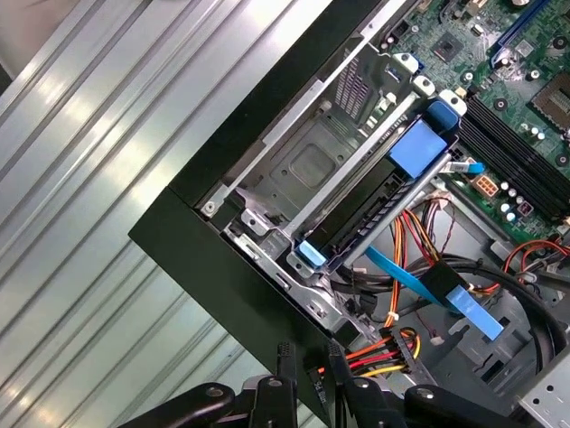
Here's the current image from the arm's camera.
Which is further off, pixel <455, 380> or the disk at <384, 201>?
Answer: Pixel <455, 380>
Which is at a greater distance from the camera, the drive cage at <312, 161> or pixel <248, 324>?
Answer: The drive cage at <312, 161>
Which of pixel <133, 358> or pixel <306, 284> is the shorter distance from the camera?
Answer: Pixel <306, 284>
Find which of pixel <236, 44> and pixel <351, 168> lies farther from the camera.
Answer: Pixel <236, 44>
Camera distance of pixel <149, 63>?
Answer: Roughly 372 mm
